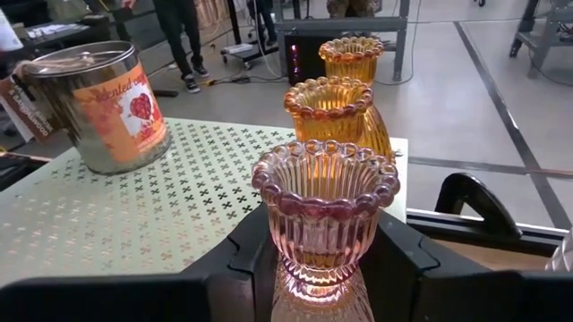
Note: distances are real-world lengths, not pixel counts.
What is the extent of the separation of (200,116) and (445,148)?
1906 millimetres

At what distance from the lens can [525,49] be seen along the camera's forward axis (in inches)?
118.67

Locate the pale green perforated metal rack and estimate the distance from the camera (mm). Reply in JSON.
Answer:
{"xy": [135, 215], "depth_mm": 206}

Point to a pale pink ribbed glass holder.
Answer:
[324, 201]

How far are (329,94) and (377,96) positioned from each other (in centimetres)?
255.5

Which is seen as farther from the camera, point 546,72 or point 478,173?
point 546,72

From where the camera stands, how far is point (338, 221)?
6.8cm

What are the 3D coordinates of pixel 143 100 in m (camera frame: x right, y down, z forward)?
(-0.124, -0.050, 0.240)

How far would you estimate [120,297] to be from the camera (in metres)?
0.035

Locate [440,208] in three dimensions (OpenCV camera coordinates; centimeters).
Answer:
(19.4, 6.3, 38.0)

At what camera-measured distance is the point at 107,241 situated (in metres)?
0.189

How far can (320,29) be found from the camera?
2.540 m

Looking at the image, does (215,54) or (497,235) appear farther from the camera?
(215,54)

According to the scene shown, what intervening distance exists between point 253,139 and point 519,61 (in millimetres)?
3526

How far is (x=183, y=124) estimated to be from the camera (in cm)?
30.7

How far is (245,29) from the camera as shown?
3.712m

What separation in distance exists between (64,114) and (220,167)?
0.121 meters

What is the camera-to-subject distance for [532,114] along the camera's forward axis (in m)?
2.075

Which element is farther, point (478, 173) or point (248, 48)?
point (248, 48)
